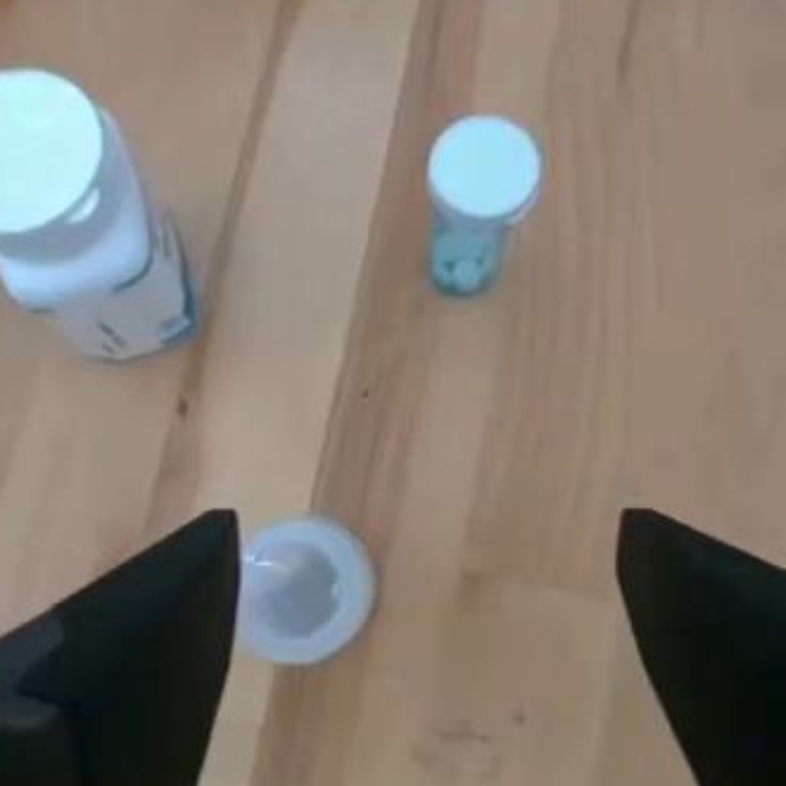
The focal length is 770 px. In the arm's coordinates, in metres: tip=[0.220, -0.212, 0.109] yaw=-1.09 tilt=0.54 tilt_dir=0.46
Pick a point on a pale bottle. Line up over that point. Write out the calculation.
Pale bottle: at (305, 587)
Going straight down, the gripper lands at: (385, 552)
Offset right in the picture ≈ -0.020 m
Offset up in the picture ≈ -0.009 m
Picture right, in the arm's axes = (cos(yaw), sin(yaw)) = (cos(-1.09), sin(-1.09)) = (0.462, -0.887)
Picture up, in the arm's axes = (-sin(yaw), cos(yaw)) = (0.887, 0.462)
Move = offset right × picture right + offset up × picture up = -0.020 × (0.462, -0.887) + (-0.009) × (0.887, 0.462) = (-0.017, 0.014) m
Target = tip + move = (0.220, -0.212) + (-0.017, 0.014) = (0.203, -0.198) m
Length of the move = √((-0.017)² + 0.014²) = 0.022 m
Lined up before moving (within 0.02 m)? 0.022 ≥ 0.02, so no
